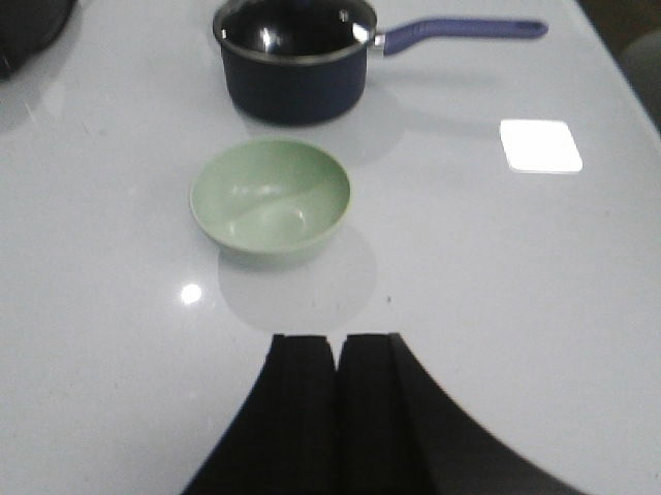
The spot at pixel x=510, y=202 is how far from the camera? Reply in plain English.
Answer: The photo places the spot at pixel x=510, y=202 at a depth of 19.5 inches.
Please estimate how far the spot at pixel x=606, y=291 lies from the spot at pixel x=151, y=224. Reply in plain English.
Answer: The spot at pixel x=606, y=291 and the spot at pixel x=151, y=224 are 15.9 inches apart.
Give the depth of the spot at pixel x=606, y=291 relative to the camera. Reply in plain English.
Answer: From the lens, the spot at pixel x=606, y=291 is about 17.1 inches away.
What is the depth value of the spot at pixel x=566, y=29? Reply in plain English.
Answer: Relative to the camera, the spot at pixel x=566, y=29 sits at a depth of 27.8 inches.
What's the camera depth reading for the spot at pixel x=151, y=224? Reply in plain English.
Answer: The distance from the camera to the spot at pixel x=151, y=224 is 18.5 inches.
